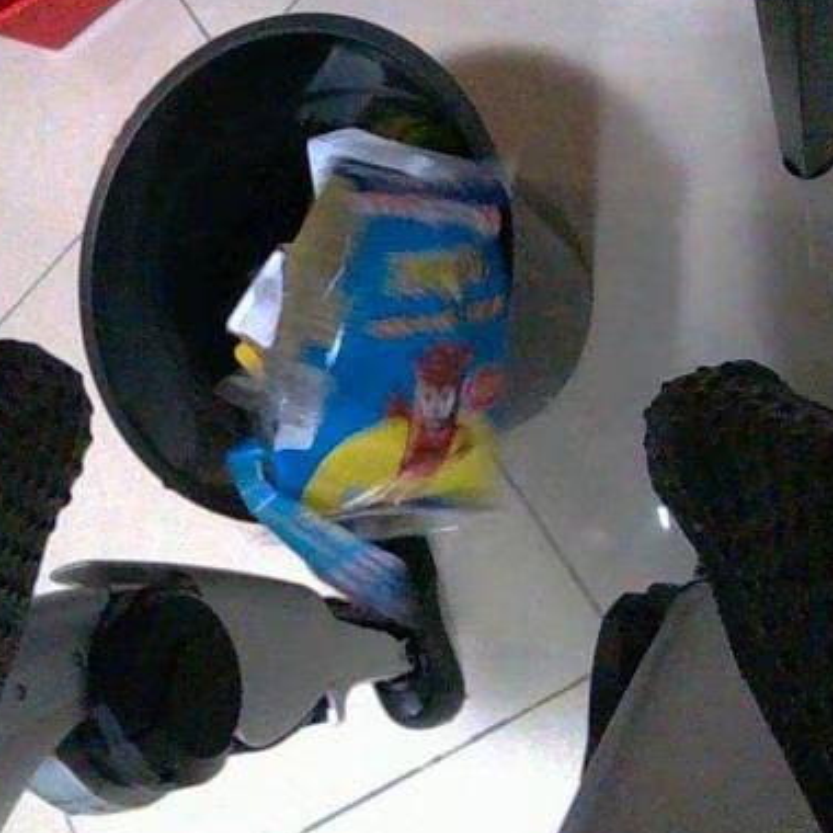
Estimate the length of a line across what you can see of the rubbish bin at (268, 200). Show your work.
Real span ≈ 24.8 cm
Edge pixels: (118, 424), (383, 29)
Apparent span = sqrt((383 - 118)^2 + (424 - 29)^2) = 476 px
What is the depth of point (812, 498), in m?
0.076
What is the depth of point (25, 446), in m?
0.085
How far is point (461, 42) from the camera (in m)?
0.663
